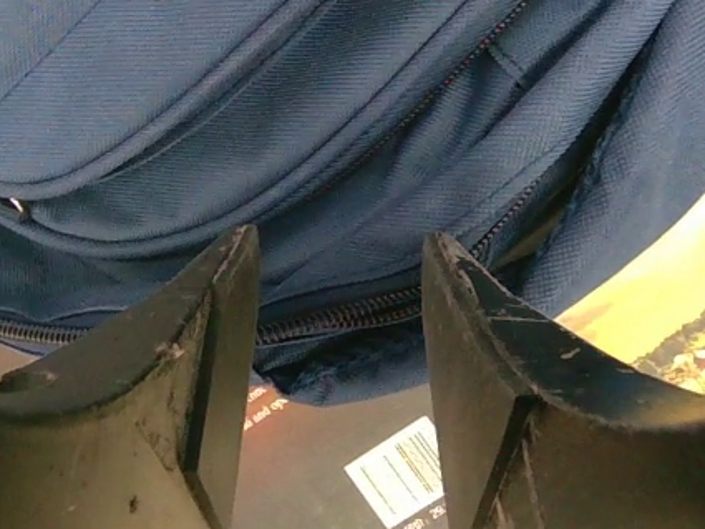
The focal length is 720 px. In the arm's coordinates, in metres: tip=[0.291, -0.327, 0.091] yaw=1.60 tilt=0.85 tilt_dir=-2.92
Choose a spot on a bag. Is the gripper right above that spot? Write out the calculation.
Bag: pixel (92, 10)
Spot straight below the gripper: (351, 240)
Gap right in the picture ≈ -0.057 m
Gap up in the picture ≈ 0.052 m
Picture right, in the arm's axes = (cos(yaw), sin(yaw)) = (cos(1.60), sin(1.60)) = (-0.029, 1.000)
Picture up, in the arm's axes = (-sin(yaw), cos(yaw)) = (-1.000, -0.029)
Move = gap right * picture right + gap up * picture up = -0.057 * (-0.029, 1.000) + 0.052 * (-1.000, -0.029) = (-0.050, -0.059) m
Target = tip + move = (0.291, -0.327) + (-0.050, -0.059) = (0.241, -0.386) m
Length of the move = sqrt((-0.050)^2 + (-0.059)^2) = 0.077 m
Lined up (within 0.02 m)? 0.077 >= 0.02, so no
